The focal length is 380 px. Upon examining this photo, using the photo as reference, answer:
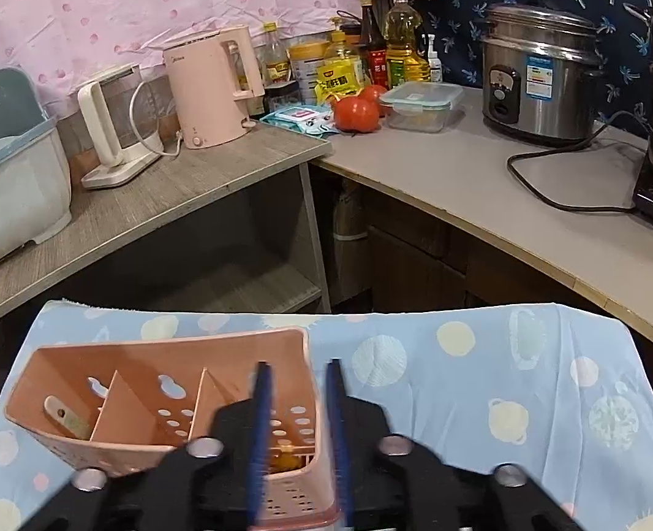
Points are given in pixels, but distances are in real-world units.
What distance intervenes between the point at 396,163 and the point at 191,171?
0.348 metres

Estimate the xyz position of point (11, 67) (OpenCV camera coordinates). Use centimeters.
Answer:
(-53.1, -35.6, 41.8)

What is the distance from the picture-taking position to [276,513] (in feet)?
0.664

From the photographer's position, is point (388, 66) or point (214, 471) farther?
point (388, 66)

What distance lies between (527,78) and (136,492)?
72.3cm

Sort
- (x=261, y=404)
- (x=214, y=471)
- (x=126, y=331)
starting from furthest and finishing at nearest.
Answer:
(x=126, y=331) → (x=261, y=404) → (x=214, y=471)

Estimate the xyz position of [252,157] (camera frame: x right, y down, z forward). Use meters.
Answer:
(-0.125, -0.185, 0.626)

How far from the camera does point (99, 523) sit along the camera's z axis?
0.050 metres

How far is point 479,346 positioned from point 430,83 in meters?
0.659

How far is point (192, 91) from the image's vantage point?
2.136 feet

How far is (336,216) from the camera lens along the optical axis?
0.848 meters

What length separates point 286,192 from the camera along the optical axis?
0.766 meters

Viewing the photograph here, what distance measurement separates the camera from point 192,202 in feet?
1.735

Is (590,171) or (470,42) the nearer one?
(590,171)

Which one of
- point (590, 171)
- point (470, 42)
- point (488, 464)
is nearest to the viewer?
point (488, 464)

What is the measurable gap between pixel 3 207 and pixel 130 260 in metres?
0.502

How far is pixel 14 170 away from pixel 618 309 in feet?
2.606

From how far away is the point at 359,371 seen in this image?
30.8 cm

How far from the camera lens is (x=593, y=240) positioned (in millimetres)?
386

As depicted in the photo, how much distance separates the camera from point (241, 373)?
19.8cm

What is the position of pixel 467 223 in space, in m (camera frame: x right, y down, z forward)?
(0.175, -0.053, 0.448)

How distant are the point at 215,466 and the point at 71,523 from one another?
0.110 ft

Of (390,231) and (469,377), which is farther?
(390,231)
